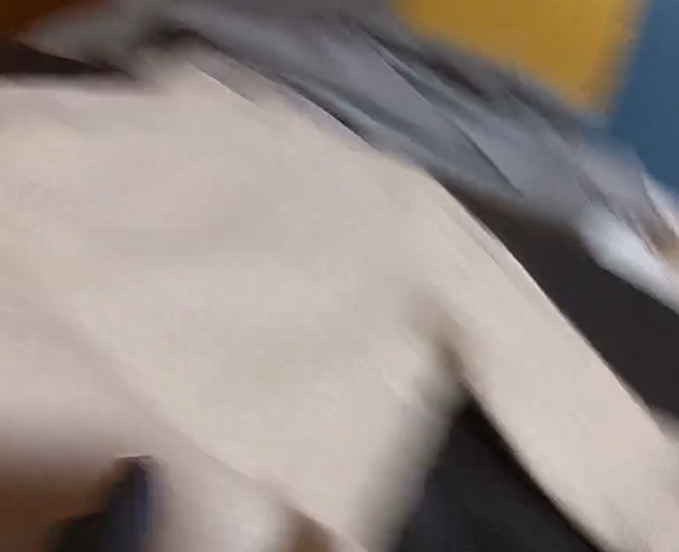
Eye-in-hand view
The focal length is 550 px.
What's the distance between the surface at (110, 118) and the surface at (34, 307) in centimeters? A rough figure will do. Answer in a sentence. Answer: I'd say 22 cm.
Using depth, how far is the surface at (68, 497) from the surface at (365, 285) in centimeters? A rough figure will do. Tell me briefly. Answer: roughly 21 cm
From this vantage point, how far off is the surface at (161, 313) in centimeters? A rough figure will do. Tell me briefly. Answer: About 28 cm from the camera.
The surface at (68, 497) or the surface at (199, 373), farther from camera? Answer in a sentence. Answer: It's the surface at (199, 373).
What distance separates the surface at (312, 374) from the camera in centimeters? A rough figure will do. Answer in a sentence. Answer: Its depth is about 28 cm.
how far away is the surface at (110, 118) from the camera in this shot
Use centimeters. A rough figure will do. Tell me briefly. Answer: About 42 cm.
